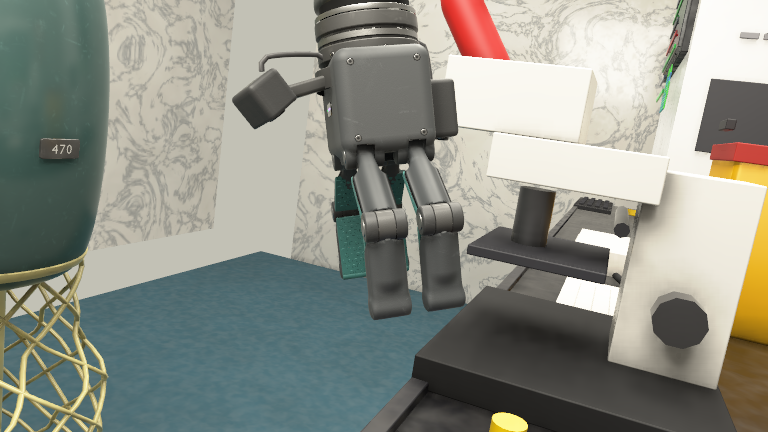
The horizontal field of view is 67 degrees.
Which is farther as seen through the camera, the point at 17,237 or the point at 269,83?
the point at 17,237

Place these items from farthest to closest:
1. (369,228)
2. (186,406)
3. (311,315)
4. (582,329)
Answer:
(311,315) > (186,406) > (582,329) > (369,228)

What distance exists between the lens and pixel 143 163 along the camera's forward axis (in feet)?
13.557

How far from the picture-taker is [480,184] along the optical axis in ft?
12.387

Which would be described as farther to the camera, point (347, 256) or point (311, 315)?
point (311, 315)

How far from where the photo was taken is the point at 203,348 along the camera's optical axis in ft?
8.618

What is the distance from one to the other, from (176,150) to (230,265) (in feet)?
3.556

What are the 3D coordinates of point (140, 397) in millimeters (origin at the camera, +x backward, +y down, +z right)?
(-2140, 674, -904)

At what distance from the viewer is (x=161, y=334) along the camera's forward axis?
271.1 centimetres

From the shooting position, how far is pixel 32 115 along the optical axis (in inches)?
30.26

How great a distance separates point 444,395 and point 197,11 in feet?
14.353

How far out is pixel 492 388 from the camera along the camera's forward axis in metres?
0.564

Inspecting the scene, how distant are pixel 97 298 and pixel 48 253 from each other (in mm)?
2447

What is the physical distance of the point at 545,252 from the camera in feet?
2.195

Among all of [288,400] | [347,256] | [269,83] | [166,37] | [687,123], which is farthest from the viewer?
[166,37]

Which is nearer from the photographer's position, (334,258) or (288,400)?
(288,400)

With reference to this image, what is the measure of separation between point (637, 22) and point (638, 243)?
10.407 ft

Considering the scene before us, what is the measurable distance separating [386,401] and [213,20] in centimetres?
340.7

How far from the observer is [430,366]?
1.926 feet

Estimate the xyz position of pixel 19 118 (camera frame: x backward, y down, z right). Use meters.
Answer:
(-0.757, -0.128, -0.479)

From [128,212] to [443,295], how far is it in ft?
13.820

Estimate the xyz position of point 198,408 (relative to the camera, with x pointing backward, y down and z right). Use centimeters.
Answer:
(-212.2, 70.9, -68.3)

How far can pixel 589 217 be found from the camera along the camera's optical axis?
2303mm
